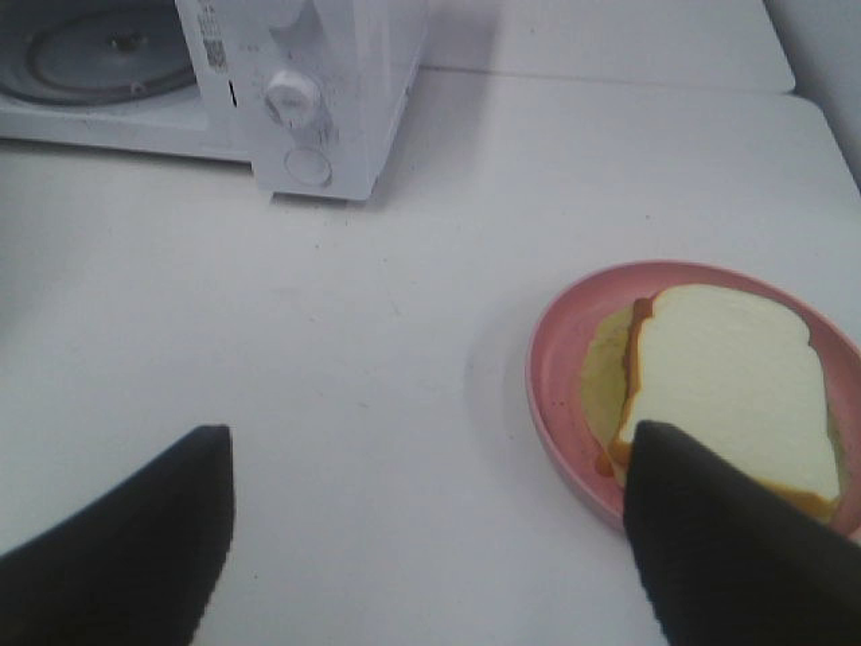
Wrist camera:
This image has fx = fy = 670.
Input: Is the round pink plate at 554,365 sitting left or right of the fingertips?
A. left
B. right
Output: B.
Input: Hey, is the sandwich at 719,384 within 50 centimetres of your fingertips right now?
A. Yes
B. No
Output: A.
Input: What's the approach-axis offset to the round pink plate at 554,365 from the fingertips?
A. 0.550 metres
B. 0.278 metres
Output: B.
